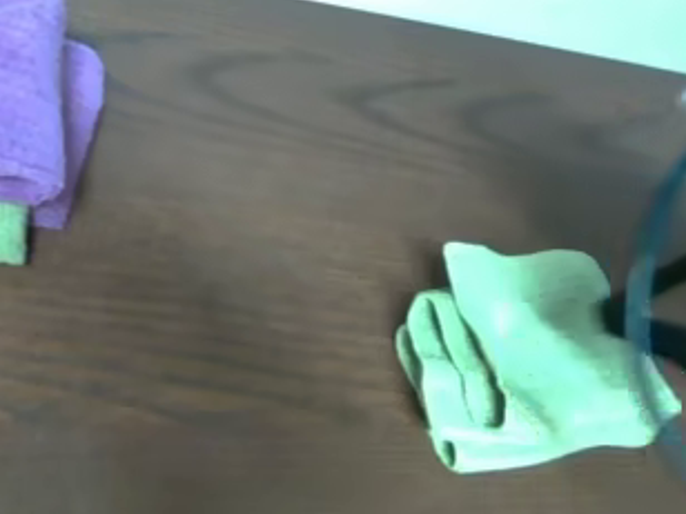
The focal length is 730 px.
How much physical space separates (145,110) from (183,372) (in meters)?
0.185

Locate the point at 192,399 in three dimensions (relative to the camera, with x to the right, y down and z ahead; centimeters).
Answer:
(-7.8, 7.4, 36.8)

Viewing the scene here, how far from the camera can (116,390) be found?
14.12 inches

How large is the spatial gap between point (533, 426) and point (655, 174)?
32.1cm

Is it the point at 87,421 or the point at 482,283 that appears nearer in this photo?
the point at 87,421

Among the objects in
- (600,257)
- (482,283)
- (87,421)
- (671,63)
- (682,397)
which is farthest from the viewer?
(671,63)

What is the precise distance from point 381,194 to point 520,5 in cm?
26.0

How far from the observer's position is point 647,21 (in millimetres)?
671

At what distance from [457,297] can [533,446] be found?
0.293 ft

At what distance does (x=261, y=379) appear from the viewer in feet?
1.270

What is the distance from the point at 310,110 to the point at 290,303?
0.160 meters

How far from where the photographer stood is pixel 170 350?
0.380m

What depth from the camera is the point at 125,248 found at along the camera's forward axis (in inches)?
15.98

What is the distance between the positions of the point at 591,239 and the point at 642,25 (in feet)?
0.855

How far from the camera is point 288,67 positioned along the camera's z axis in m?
0.531

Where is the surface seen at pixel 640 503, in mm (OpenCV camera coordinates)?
(174, 145, 416)

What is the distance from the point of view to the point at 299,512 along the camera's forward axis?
1.155ft

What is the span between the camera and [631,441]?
41.6 centimetres

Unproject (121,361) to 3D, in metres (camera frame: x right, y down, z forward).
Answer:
(-0.114, 0.054, 0.367)

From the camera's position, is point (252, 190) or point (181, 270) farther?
point (252, 190)

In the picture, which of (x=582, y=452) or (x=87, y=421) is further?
(x=582, y=452)

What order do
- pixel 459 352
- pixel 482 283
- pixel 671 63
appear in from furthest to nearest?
pixel 671 63 → pixel 482 283 → pixel 459 352

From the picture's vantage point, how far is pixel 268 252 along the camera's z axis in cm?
43.5
